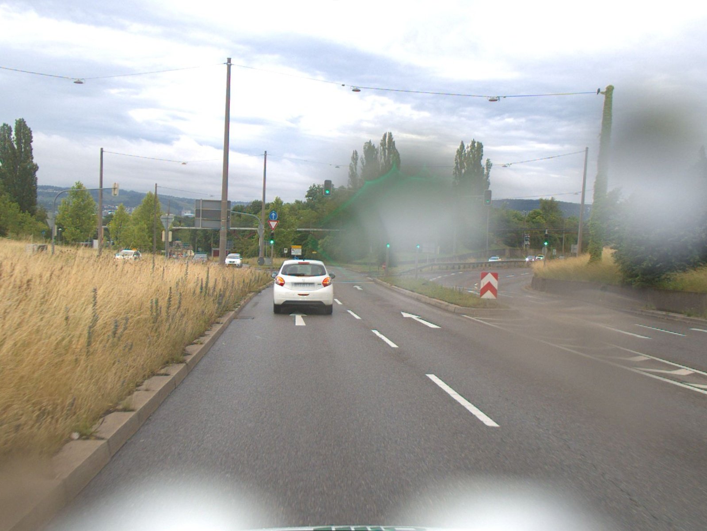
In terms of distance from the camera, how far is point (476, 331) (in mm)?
15765

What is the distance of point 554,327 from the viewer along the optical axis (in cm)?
1717

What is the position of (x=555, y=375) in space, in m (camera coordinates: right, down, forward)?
(2.75, 1.44, 9.82)

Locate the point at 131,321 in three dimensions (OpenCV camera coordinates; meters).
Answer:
(-2.68, 0.65, 8.54)

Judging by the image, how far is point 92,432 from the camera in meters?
5.34

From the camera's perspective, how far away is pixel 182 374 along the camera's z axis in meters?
8.61

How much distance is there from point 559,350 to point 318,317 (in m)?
7.10

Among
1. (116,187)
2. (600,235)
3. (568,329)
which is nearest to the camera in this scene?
(568,329)

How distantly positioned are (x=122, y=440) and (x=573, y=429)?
4.08 meters

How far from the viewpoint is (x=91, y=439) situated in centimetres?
525

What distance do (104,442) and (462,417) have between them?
11.4ft

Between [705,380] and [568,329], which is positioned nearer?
[705,380]

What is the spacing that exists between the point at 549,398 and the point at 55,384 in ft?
17.5

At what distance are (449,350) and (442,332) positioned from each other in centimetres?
308

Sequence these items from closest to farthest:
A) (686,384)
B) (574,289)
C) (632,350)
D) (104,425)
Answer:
(104,425) < (686,384) < (632,350) < (574,289)

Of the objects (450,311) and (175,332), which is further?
(450,311)

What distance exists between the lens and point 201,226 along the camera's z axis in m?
40.6

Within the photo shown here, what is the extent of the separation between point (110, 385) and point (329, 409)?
2176mm

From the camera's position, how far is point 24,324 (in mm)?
6719

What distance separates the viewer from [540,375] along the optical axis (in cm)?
979

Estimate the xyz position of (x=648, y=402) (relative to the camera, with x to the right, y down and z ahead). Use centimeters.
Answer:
(333, 147, 817)

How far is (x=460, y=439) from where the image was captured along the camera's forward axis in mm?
6170
